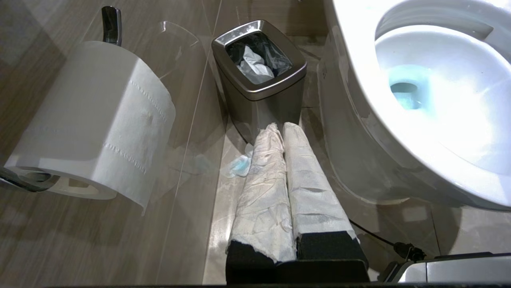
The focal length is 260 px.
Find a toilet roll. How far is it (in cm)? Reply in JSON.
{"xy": [100, 116], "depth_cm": 17.2}
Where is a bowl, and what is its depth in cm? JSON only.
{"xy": [359, 80], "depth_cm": 42.2}
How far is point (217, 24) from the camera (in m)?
0.735
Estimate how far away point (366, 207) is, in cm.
75.0
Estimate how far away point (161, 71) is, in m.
0.427
